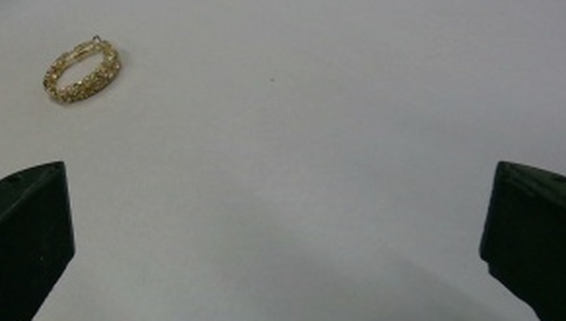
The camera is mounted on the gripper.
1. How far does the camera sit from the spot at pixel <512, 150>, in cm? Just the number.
15.4
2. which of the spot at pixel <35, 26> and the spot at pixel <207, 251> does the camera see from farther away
spot at pixel <35, 26>
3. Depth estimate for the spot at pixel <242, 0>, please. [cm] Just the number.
24.8
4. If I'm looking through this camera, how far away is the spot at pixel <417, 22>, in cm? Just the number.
20.8
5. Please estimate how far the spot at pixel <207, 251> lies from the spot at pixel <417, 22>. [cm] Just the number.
14.7
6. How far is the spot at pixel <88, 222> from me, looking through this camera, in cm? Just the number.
16.0
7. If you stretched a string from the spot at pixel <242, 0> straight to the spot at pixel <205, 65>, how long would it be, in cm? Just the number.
5.9
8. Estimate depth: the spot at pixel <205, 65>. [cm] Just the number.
21.4
